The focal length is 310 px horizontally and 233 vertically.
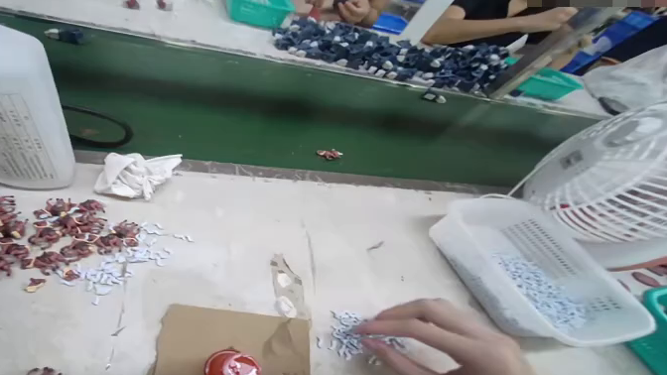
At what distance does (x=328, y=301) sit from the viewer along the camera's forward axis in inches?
11.62

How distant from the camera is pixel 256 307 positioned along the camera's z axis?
250 mm

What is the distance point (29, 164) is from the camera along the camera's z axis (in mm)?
197

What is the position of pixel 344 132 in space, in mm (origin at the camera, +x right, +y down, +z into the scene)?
(13, -149, 771)

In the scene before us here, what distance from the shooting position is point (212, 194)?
1.090ft

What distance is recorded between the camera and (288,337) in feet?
0.789

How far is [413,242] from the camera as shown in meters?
0.428

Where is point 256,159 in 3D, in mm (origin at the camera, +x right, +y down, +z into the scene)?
(-145, -76, 626)

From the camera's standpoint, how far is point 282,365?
21.8 cm

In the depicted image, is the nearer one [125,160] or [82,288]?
[82,288]

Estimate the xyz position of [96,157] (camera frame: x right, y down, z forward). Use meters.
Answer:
(-0.241, -0.053, 0.284)

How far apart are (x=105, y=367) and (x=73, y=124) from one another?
1.126 ft

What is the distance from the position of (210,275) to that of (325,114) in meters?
0.575

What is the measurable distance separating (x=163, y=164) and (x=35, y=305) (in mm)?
219

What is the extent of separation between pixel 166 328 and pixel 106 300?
0.192 feet

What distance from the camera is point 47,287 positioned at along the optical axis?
166mm

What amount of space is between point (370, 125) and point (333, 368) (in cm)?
69.6

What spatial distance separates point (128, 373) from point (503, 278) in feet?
1.216

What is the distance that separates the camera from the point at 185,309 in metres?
0.214
